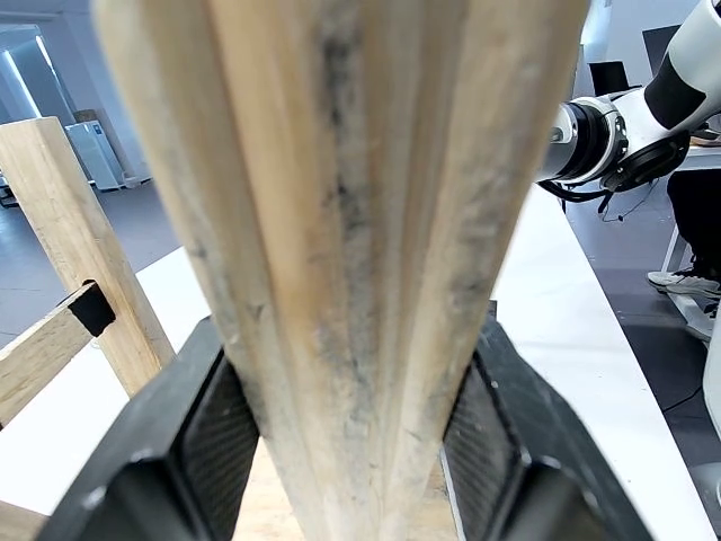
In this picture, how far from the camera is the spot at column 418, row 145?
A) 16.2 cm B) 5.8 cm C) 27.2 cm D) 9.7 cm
B

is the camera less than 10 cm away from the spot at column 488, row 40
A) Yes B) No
A

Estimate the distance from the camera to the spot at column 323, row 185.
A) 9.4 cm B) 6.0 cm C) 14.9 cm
B

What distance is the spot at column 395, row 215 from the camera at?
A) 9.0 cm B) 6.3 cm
B

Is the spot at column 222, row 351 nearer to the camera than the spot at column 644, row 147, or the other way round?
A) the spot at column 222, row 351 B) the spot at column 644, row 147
A

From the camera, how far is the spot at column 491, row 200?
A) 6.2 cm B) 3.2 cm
A

